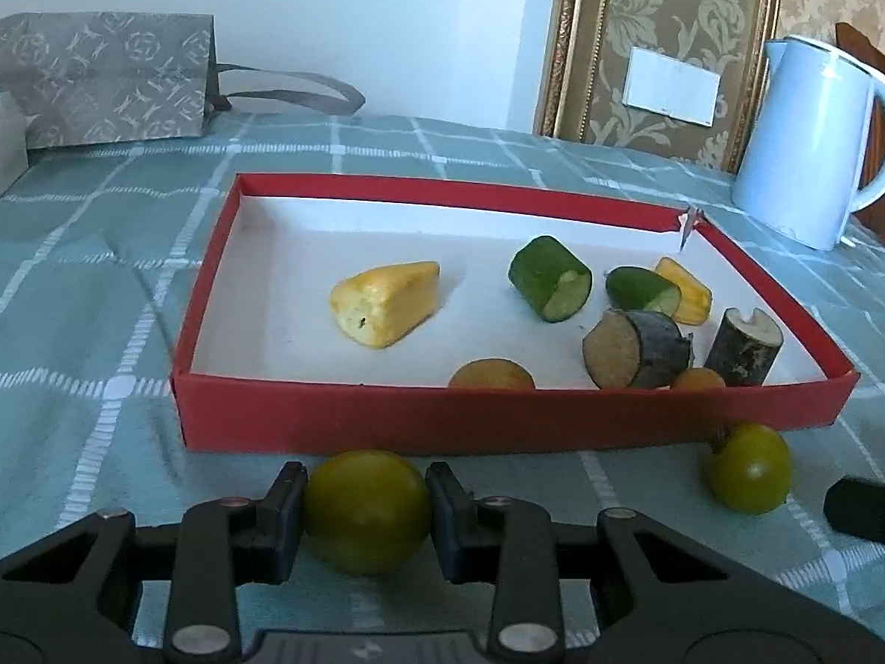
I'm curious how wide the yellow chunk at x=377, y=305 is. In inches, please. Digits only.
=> 1.2
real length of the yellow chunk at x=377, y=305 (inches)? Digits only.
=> 1.9
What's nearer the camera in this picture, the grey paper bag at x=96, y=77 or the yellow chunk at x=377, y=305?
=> yellow chunk
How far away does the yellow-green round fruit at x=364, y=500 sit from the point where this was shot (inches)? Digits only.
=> 4.9
